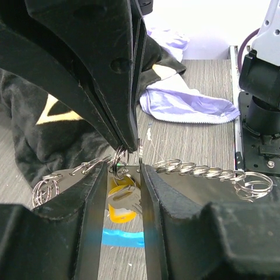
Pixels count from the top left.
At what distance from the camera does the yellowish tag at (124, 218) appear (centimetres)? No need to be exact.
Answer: Approximately 18 cm.
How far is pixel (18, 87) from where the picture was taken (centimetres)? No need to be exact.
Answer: About 37 cm from the camera.
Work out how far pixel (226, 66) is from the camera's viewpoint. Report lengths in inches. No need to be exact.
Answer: It's 22 in away.
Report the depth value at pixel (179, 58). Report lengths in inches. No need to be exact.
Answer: Pixel (179, 58) sits about 22 in away.
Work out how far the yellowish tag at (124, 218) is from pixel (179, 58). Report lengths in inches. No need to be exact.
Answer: I get 19 in.
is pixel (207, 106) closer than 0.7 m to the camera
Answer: Yes
